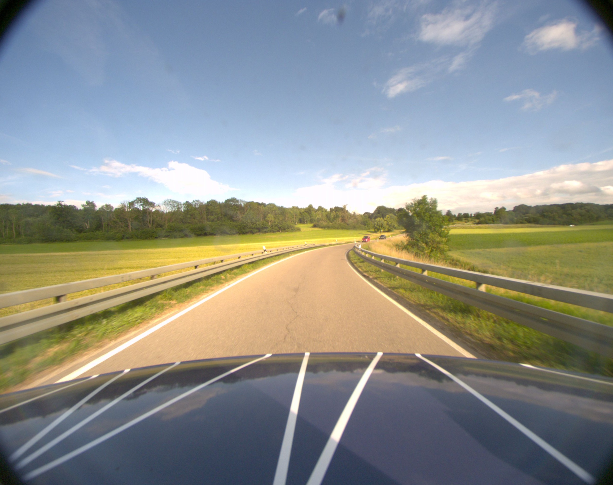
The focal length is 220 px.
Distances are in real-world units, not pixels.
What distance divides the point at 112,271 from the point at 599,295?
6376 centimetres

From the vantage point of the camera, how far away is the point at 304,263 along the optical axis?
50.3 ft

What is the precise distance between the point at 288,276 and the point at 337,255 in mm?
13809

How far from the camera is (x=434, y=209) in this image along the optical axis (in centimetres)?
2276

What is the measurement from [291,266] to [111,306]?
10254 mm

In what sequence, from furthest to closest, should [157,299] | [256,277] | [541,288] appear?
1. [541,288]
2. [256,277]
3. [157,299]

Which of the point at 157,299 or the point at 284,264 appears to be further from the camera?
the point at 284,264

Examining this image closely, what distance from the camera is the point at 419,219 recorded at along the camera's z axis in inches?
884

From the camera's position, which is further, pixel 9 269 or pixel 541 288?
pixel 9 269

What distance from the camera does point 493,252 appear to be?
4394 cm

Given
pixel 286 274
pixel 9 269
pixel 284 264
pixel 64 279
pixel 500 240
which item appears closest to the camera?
pixel 286 274

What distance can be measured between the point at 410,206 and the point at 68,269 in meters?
62.0

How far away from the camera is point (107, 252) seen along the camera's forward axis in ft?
243

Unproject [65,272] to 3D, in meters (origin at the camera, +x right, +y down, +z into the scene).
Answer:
(-43.87, 4.99, 38.98)

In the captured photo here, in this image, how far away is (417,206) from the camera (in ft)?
76.7

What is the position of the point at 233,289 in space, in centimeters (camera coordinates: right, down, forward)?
(-262, 155, 756)

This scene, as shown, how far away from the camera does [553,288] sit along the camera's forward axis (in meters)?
20.0

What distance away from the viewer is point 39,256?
6643cm

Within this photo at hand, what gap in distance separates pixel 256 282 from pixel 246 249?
209ft

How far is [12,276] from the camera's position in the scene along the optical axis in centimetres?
3664

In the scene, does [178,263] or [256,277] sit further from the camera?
[178,263]

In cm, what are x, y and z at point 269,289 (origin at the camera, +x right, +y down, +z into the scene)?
(-133, 154, 740)

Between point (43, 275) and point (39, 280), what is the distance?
19.9 feet
